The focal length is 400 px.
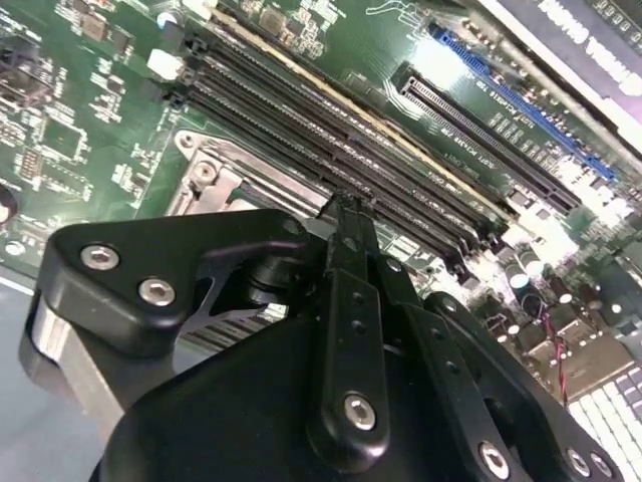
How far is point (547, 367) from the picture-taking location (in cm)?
20.3

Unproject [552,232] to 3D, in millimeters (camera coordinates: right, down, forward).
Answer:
(106, -3, 180)

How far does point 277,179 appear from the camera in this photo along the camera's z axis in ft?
0.553

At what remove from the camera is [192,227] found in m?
0.091

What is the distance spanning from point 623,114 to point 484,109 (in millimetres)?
72

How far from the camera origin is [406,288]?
0.380ft

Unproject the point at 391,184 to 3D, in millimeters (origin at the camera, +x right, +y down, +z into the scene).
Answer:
(31, -23, 169)

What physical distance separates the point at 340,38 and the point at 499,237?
0.102m

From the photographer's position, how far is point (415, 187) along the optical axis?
0.167 meters

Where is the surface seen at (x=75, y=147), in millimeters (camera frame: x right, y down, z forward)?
(-103, -39, 167)

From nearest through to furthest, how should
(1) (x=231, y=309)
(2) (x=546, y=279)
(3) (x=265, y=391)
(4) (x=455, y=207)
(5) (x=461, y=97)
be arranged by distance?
1. (3) (x=265, y=391)
2. (1) (x=231, y=309)
3. (5) (x=461, y=97)
4. (4) (x=455, y=207)
5. (2) (x=546, y=279)

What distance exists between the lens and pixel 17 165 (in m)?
0.173

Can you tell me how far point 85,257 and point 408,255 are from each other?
14.7 centimetres

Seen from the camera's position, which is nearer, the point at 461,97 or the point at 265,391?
the point at 265,391

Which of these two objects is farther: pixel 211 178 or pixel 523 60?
pixel 211 178

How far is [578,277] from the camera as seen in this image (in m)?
0.193

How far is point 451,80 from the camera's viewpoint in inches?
5.70

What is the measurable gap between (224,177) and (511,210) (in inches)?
4.80

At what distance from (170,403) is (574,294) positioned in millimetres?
205

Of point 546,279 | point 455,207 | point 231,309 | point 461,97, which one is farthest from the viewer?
point 546,279

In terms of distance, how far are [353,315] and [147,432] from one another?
0.149 feet

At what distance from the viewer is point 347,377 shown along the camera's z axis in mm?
68

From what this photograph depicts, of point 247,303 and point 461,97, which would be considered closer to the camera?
point 247,303
